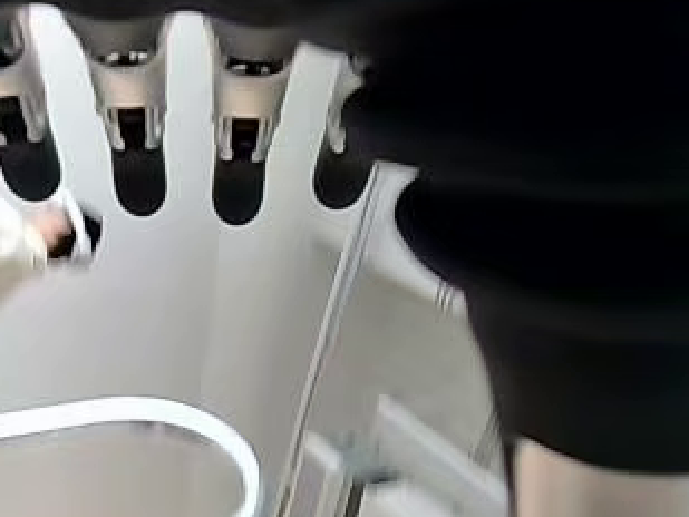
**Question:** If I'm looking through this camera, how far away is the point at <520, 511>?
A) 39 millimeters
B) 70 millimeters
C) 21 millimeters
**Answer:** B

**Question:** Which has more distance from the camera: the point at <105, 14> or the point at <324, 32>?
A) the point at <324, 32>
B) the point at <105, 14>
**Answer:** B

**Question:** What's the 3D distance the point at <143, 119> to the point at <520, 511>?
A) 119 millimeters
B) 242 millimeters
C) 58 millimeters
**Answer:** A

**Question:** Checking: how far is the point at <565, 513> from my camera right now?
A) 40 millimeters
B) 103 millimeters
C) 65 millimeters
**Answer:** C

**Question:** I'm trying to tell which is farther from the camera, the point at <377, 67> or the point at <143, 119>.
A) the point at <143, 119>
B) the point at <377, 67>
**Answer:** A

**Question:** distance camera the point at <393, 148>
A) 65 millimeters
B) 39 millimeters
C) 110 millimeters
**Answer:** A

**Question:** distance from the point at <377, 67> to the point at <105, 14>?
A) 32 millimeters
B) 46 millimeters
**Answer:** B

